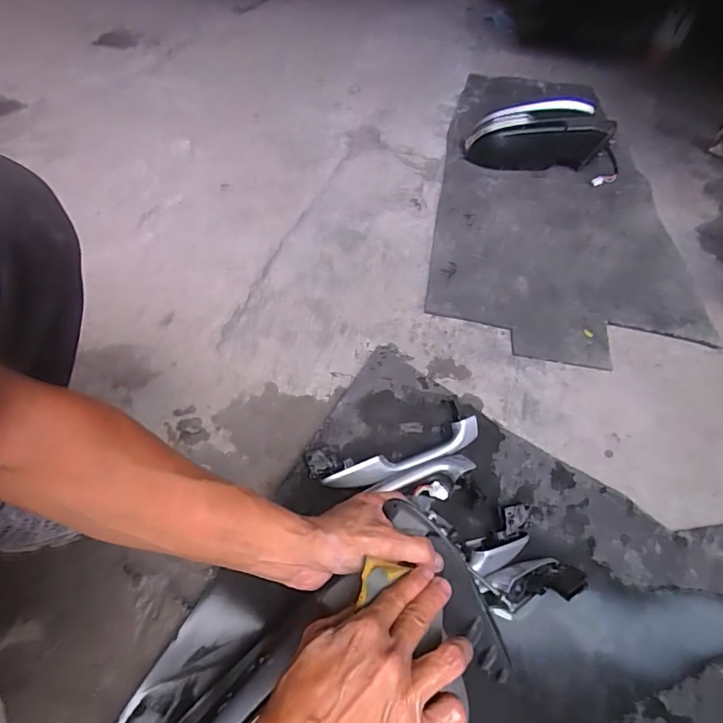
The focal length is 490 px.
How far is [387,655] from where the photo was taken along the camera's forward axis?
0.969ft

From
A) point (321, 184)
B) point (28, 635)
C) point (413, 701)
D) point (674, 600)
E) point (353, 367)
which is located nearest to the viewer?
point (413, 701)

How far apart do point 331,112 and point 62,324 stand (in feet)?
4.004

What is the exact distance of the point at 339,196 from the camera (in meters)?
1.057

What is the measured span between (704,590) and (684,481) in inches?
5.44

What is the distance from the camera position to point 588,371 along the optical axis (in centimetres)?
75.8

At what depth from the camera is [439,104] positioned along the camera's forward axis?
4.930 feet

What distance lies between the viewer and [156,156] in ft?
4.019

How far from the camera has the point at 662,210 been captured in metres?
1.084

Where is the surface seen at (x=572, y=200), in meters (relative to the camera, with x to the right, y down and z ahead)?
(0.470, -0.358, 1.082)

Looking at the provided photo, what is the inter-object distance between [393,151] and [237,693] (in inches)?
46.01

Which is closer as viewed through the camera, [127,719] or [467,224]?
[127,719]

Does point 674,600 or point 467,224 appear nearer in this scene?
point 674,600

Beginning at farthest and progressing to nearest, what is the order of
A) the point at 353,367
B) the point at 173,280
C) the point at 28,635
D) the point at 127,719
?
the point at 173,280 → the point at 353,367 → the point at 28,635 → the point at 127,719

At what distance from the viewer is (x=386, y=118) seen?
132.5 centimetres

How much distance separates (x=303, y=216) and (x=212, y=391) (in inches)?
18.10

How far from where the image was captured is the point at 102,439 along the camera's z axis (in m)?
0.322

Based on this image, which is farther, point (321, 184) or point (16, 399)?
point (321, 184)

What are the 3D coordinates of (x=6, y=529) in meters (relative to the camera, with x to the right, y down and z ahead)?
(-0.361, 0.171, 0.493)

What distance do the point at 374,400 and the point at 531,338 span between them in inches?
11.63

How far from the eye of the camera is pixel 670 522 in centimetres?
60.9

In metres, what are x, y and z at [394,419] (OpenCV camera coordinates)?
(0.044, 0.079, 0.657)

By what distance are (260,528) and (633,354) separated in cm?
68.7
